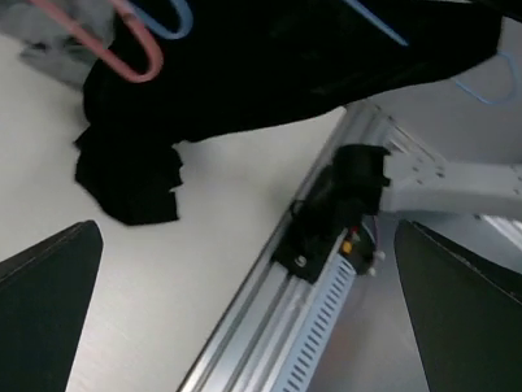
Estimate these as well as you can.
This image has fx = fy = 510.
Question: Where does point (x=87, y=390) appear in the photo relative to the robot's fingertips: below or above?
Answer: Point (x=87, y=390) appears below the robot's fingertips in the photo.

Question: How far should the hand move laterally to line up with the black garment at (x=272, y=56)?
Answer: Probably 2.0 cm to the right.

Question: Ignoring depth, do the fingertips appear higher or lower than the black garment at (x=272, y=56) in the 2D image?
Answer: The fingertips are lower in the 2D image.

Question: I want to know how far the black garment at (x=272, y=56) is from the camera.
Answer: Estimated at 46.0 cm.

